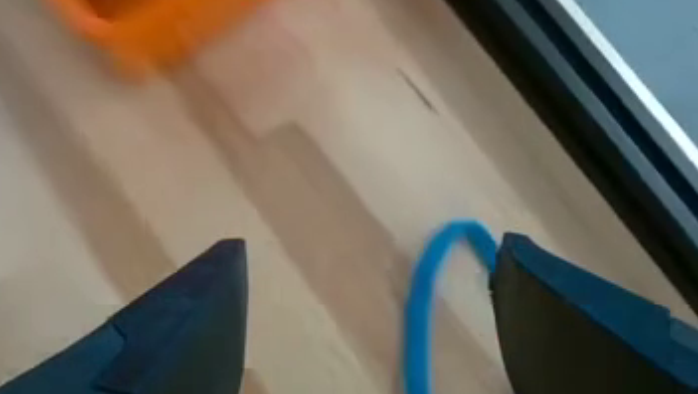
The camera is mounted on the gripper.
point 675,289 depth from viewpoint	22 cm
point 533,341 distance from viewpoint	9 cm
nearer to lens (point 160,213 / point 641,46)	Point 160,213
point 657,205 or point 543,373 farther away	Point 657,205
